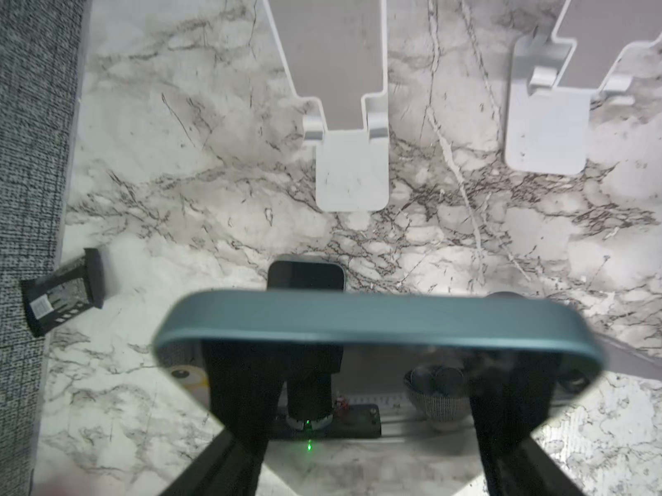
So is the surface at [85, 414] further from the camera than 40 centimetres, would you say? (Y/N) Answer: N
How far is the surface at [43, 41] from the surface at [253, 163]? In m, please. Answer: 0.278
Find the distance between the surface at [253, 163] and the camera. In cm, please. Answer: 26.7
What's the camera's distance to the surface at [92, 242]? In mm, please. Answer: 297
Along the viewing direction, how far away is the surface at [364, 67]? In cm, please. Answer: 17.3
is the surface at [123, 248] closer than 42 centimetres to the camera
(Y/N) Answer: Y
